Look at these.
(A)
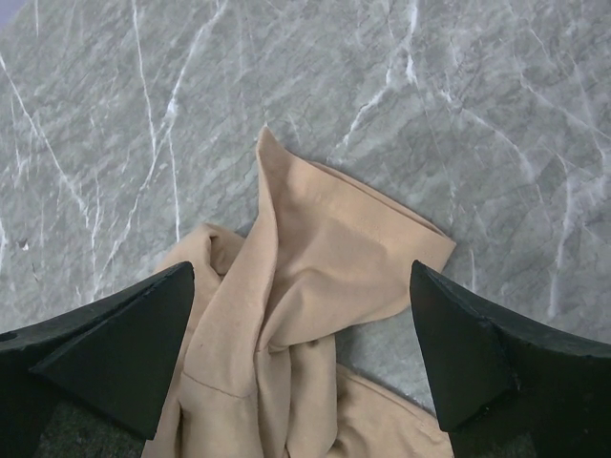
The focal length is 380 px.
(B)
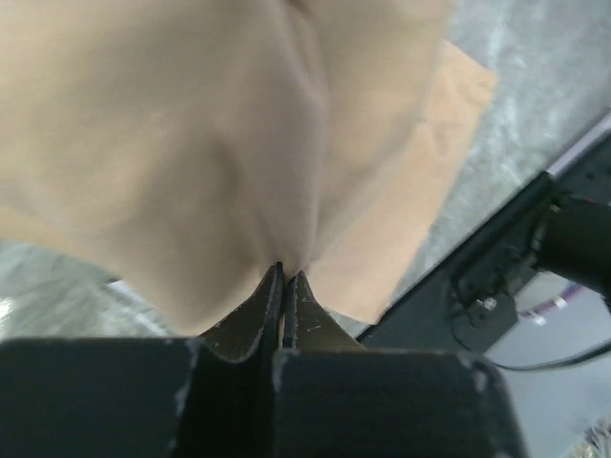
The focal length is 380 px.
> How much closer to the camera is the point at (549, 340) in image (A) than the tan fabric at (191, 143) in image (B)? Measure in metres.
0.055 m.
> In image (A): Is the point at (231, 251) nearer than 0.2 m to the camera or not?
No.
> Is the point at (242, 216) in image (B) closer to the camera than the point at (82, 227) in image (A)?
Yes.
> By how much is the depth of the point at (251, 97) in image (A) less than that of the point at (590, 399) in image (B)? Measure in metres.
0.208 m.
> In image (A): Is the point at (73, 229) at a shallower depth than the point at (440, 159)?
No.
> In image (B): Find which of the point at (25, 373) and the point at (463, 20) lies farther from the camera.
The point at (463, 20).
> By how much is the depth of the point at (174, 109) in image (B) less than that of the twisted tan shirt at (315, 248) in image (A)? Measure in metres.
0.127 m.
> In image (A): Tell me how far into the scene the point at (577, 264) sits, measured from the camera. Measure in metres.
About 0.216 m.
